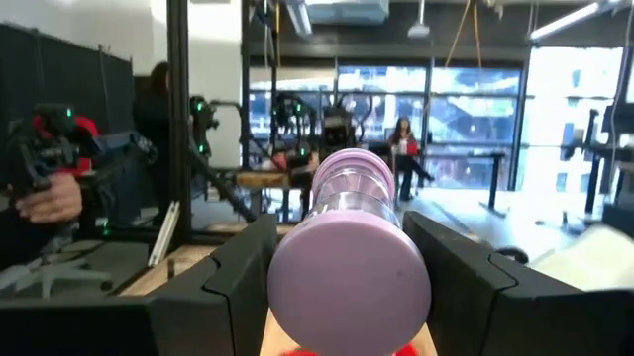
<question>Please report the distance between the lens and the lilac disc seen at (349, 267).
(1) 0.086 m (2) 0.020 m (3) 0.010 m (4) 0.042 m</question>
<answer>1</answer>
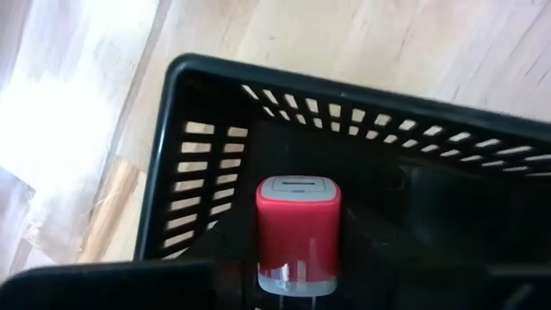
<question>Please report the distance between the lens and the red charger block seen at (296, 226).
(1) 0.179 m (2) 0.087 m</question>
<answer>2</answer>
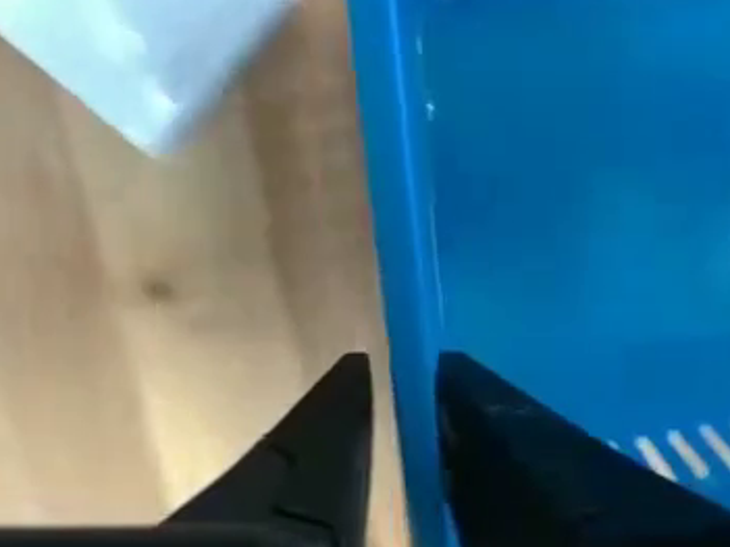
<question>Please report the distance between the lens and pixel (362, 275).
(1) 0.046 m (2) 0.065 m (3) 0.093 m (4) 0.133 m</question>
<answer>4</answer>
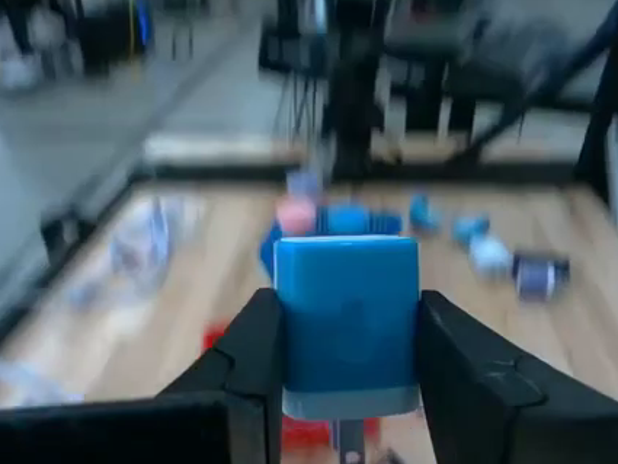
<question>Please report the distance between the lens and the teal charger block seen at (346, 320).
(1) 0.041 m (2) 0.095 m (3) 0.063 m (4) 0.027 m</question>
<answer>2</answer>
